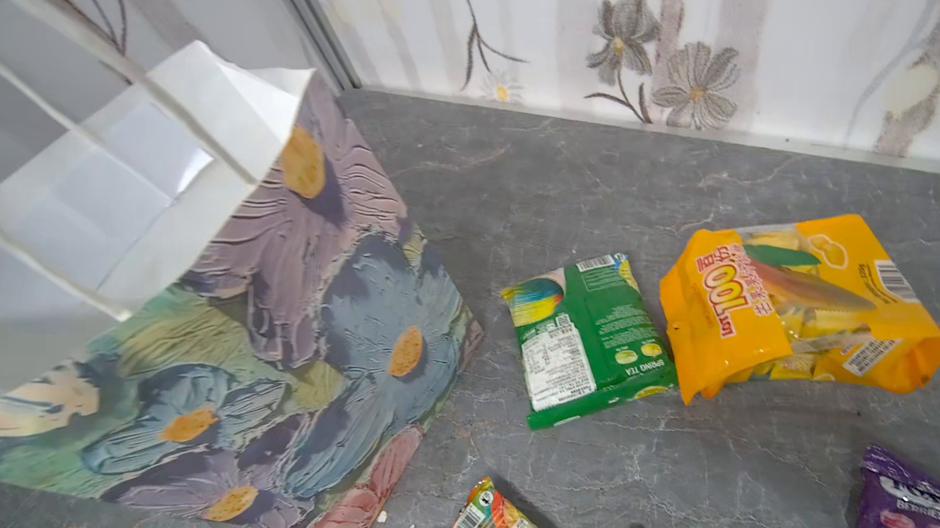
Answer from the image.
Prompt: Which side of the image would the green packet located at 597,362 move toward on its way to the yellow packet located at 789,301, the left or the right?
Response: right

Prompt: Hey, can you tell me if the green packet located at 597,362 is wider than 25 centimeters?
Response: no

Prompt: Would a finger opening of 29 centimeters be too small for the yellow packet located at 789,301?
Response: no

